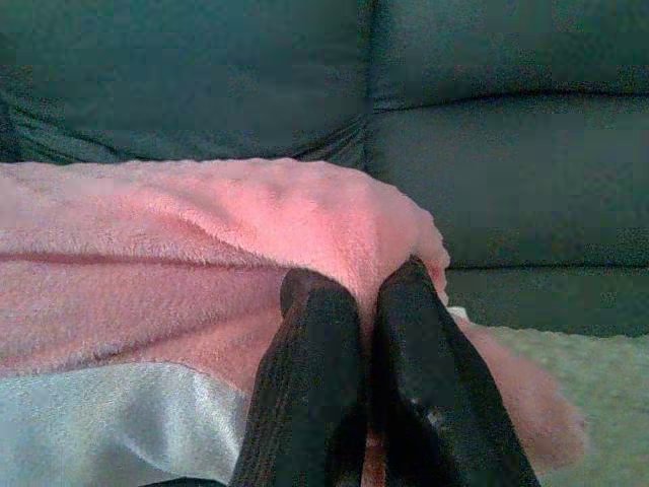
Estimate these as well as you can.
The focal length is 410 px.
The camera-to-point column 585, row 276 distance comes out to 0.57 m.
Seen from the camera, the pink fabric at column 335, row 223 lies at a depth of 0.09 m.
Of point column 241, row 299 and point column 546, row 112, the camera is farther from point column 546, row 112.
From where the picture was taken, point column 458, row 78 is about 0.53 m away.
